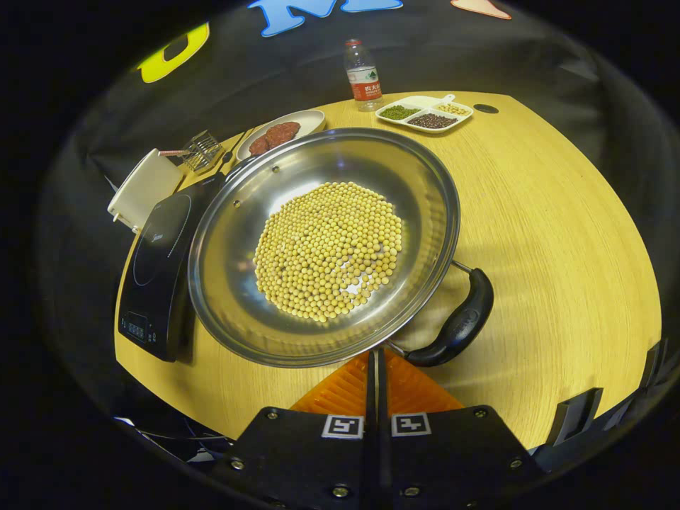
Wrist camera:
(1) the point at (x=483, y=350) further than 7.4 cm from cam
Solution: yes
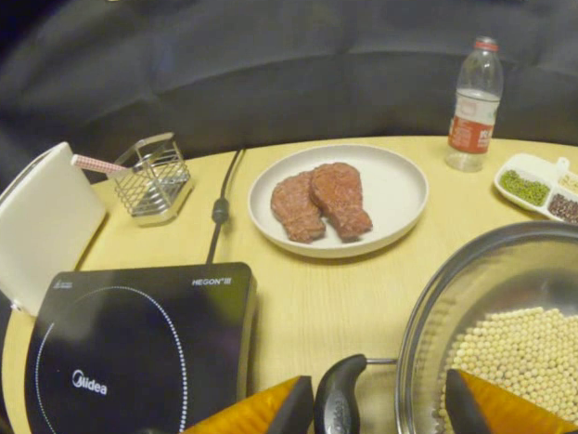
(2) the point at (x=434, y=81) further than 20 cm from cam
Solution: yes
